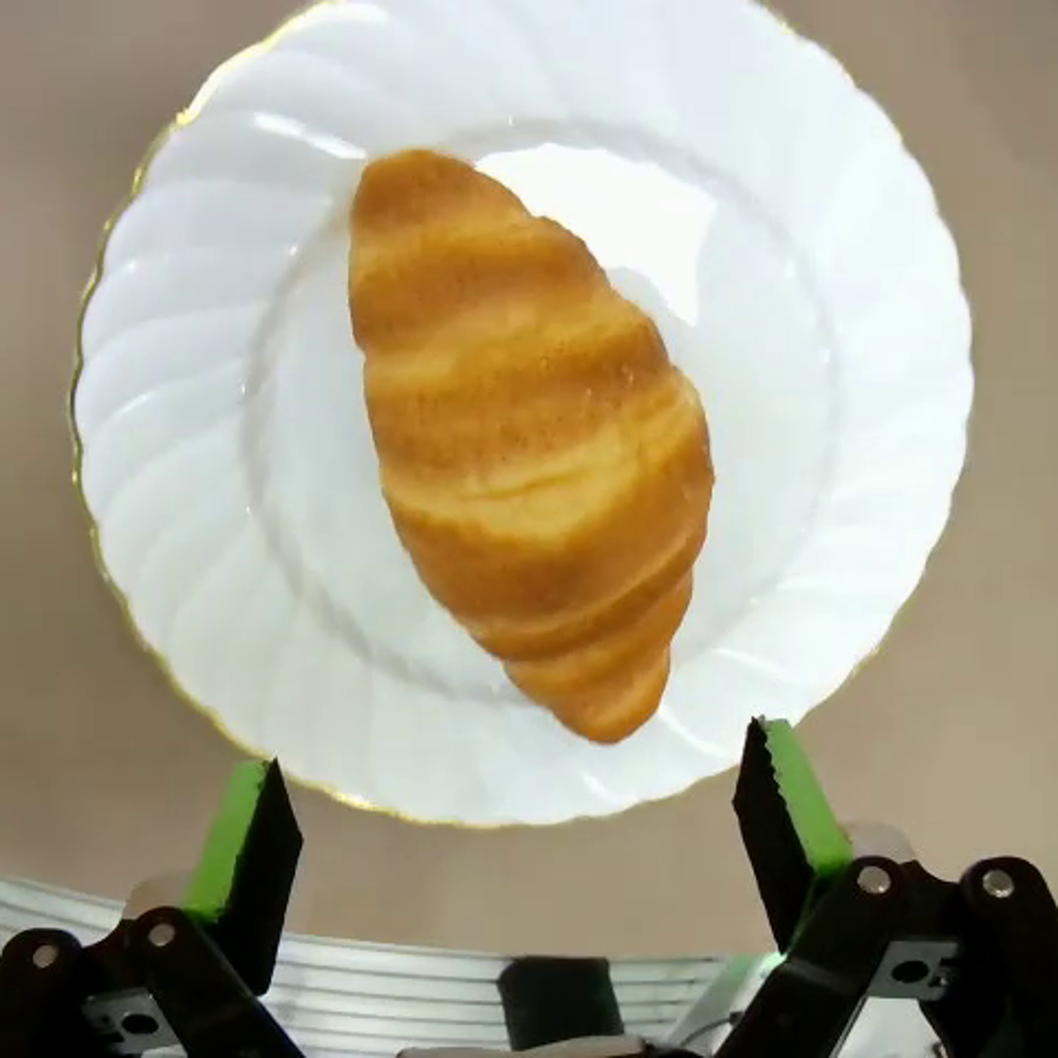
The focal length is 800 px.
Which way should the round white plate near (743, 192) slide to reach the farther side edge of the photo, left or right? Answer: left
Say the round white plate near (743, 192) is blown rightward. Does it drift toward the middle or the edge of the image? Answer: the edge
